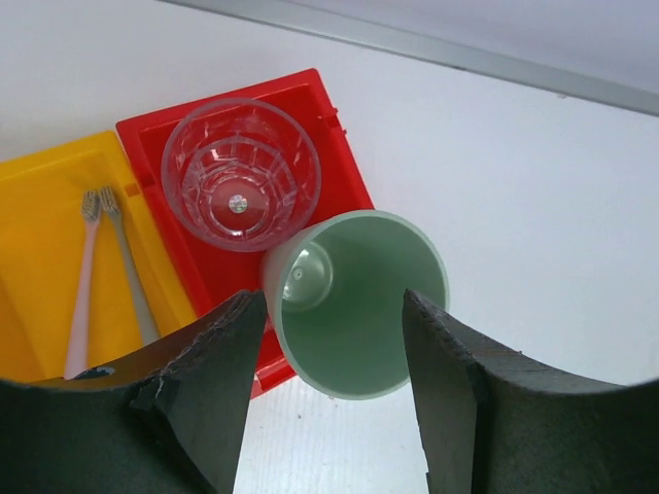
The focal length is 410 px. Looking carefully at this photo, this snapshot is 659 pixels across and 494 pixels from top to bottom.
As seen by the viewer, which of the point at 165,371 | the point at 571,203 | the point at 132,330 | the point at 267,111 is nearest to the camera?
the point at 165,371

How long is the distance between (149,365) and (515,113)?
15.71 inches

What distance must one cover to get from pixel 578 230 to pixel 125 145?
0.394m

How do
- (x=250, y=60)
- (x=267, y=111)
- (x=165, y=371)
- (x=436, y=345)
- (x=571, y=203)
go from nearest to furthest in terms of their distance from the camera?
(x=165, y=371) → (x=436, y=345) → (x=267, y=111) → (x=250, y=60) → (x=571, y=203)

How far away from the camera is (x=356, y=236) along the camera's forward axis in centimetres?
24.7

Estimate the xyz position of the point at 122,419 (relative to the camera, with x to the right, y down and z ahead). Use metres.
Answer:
(-0.029, 0.023, 0.055)

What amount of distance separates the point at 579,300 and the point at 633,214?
0.114m

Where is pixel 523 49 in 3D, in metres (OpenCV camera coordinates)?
(0.184, -0.191, 0.379)

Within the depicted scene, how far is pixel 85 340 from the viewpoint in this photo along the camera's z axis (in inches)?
9.98

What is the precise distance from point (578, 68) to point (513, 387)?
0.454 m

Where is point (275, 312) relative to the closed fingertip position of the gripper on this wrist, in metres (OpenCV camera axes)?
(-0.023, 0.008, 0.021)

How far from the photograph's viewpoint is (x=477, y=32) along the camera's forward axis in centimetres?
36.0

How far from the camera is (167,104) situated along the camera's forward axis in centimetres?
29.9

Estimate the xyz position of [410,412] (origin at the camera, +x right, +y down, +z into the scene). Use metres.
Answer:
(0.066, 0.133, 0.331)

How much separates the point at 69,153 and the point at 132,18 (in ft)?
0.461

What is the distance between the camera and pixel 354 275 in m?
0.275

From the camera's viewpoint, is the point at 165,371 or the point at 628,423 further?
the point at 165,371

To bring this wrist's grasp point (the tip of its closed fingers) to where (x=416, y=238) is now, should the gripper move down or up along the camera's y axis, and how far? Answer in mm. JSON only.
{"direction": "up", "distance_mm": 24}

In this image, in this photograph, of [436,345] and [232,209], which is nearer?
[436,345]

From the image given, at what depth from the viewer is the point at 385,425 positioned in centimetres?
32.4

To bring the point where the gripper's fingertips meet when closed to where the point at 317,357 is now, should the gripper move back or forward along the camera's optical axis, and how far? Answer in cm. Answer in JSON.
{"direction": "forward", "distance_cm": 6.4}

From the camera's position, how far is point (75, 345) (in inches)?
9.82

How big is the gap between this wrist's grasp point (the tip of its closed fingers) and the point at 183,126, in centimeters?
13.8

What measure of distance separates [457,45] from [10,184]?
37.1 centimetres

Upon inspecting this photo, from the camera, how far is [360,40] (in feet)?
1.147

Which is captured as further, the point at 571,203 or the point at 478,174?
the point at 571,203

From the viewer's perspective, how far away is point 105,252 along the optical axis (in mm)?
272
